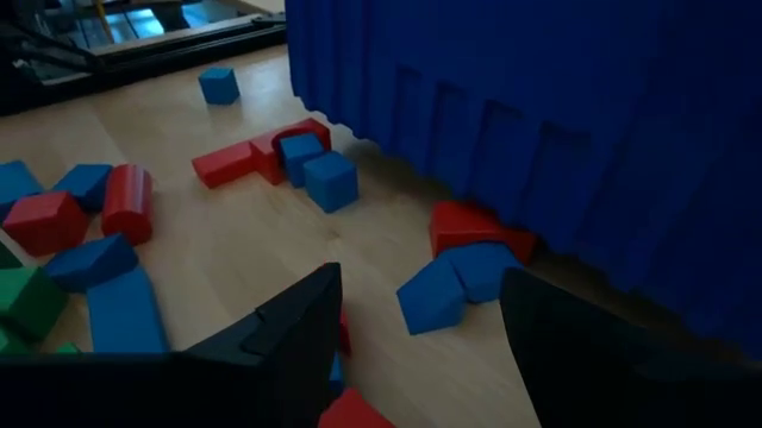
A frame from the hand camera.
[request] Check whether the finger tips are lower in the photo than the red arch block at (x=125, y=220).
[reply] yes
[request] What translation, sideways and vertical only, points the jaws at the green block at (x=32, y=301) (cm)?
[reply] left by 19.8 cm / down by 5.9 cm
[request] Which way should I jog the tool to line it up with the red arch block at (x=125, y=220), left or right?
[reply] left
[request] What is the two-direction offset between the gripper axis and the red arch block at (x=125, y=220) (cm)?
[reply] left by 18.1 cm / down by 3.6 cm
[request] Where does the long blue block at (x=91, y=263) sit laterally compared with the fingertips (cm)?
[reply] left by 18.1 cm
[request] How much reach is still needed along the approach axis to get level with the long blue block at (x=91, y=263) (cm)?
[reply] 10.2 cm
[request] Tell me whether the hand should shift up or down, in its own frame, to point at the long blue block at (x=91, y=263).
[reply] down
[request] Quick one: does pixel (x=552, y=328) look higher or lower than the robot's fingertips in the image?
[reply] lower
